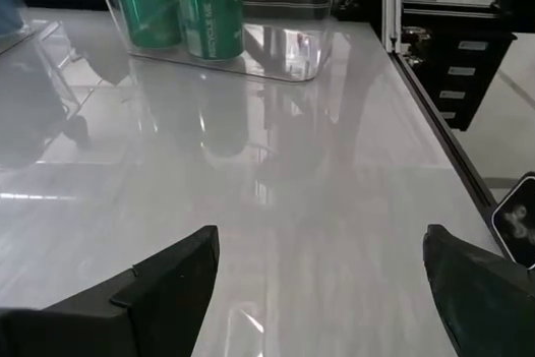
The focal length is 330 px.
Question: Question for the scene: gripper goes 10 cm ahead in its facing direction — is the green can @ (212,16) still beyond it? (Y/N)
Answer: Y

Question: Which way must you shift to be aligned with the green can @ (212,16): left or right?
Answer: left

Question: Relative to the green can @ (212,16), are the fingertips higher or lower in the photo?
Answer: lower

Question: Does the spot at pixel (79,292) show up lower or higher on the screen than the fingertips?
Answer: lower

